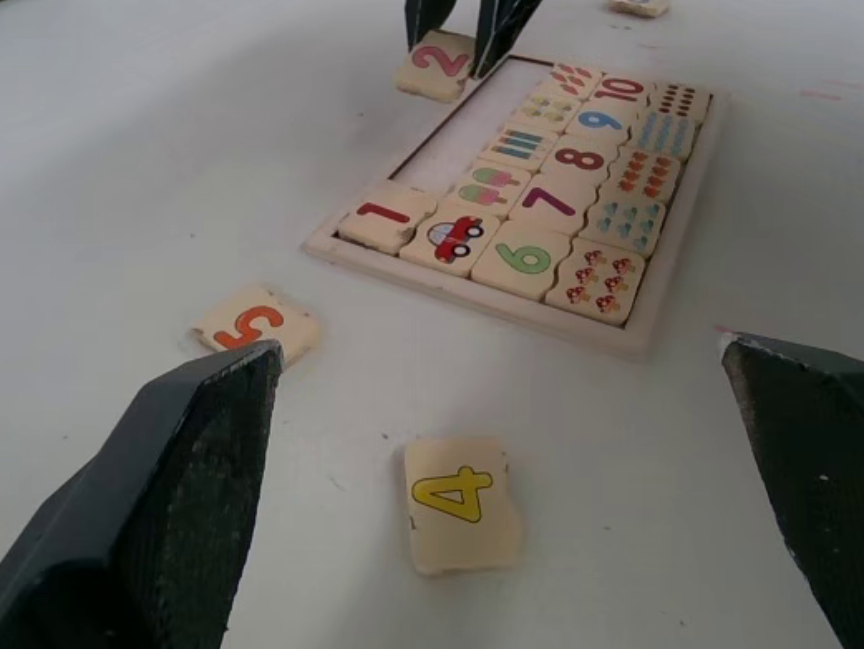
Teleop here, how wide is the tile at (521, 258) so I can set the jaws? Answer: 2.6 cm
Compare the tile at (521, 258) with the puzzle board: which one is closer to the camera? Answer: the tile
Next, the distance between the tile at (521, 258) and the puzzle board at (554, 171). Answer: 6.0 cm
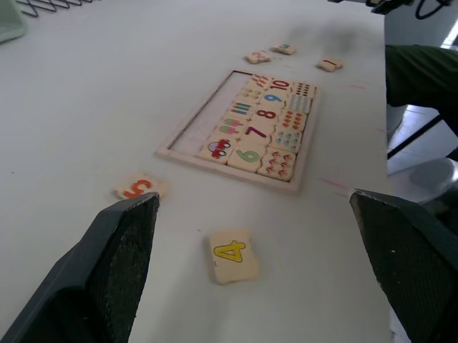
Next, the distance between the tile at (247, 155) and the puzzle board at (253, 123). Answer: 5.2 cm
